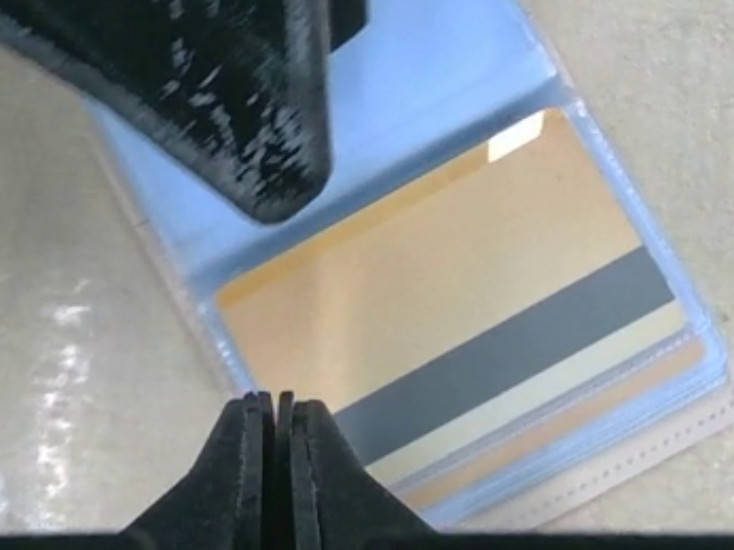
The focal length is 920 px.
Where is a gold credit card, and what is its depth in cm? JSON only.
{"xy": [476, 292], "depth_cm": 19.4}
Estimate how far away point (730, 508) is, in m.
0.20
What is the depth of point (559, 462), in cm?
19.4
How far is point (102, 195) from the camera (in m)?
0.22
